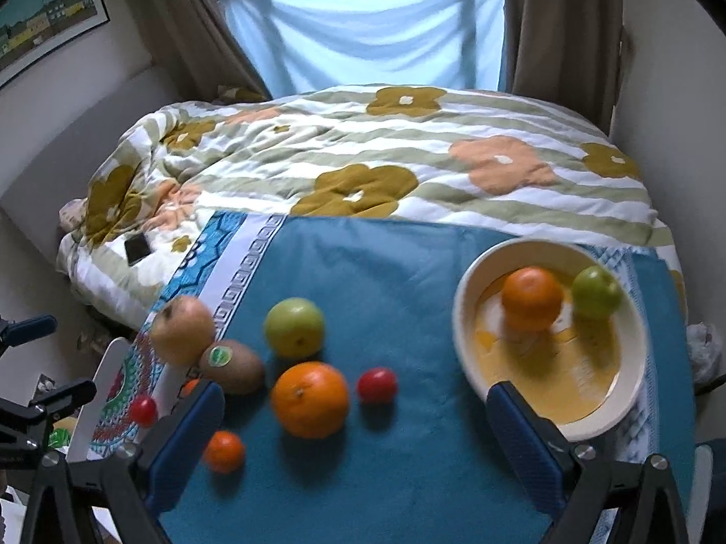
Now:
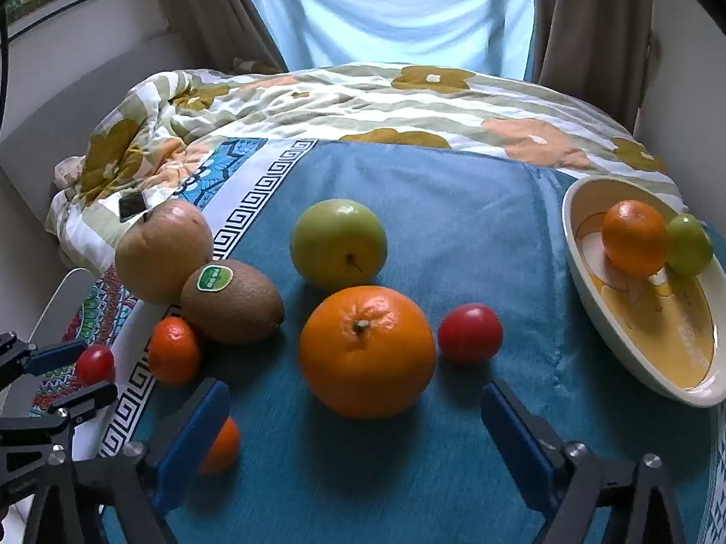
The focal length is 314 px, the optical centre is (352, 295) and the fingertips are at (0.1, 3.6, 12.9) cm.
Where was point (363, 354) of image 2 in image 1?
[301, 407]
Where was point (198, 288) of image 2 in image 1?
[210, 364]
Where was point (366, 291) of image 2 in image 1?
[307, 367]
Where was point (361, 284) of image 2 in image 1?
[307, 359]
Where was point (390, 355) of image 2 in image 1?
[316, 408]
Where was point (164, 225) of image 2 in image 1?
[181, 322]
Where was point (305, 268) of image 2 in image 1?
[274, 347]
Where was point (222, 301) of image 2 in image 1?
[226, 371]
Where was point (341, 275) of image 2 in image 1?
[296, 351]
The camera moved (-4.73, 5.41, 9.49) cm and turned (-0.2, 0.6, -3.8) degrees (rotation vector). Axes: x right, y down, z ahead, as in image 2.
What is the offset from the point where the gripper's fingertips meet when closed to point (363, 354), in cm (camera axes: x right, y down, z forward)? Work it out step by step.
Same point in image 1: (301, 407)
Lens distortion: small
With the camera's turn undone = (301, 407) rotated by (0.2, -0.6, 3.8) degrees = (290, 402)
Parallax in x = 290 - 363 = -73 px
Pixels from centre = 290 - 352 = -62 px
Depth = (focal length * move right - pixels from centre * move ahead) / parallax = (314 * (-4.73) - (-62) * 9.49) / (-73) = (-1485.22 - (-588.38)) / (-73) = -896.84 / (-73) = 12.3 cm
Right of the camera = (x - centre x) * depth / focal length = (363 - 352) * 12.3 / 314 = 0.4 cm
Down from the camera = (y - centre y) * depth / focal length = (354 - 295) * 12.3 / 314 = 2.3 cm
Offset = (right, down, depth) - fingertips = (0.4, 2.3, 12.3) - (0.1, 3.6, 12.9) = (0.3, -1.3, -0.6) cm
Between the fingers? maybe
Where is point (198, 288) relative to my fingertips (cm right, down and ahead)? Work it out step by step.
Same point in image 1: (210, 364)
Lens distortion: too large to triangulate
Depth ≈ 15.7 cm
Right of the camera ≈ -8.4 cm
Down from the camera ≈ -0.4 cm
Offset = (right, down, depth) - fingertips = (-8.4, -0.4, 15.7) - (0.1, 3.6, 12.9) = (-8.5, -4.0, 2.8) cm
Between the fingers? no
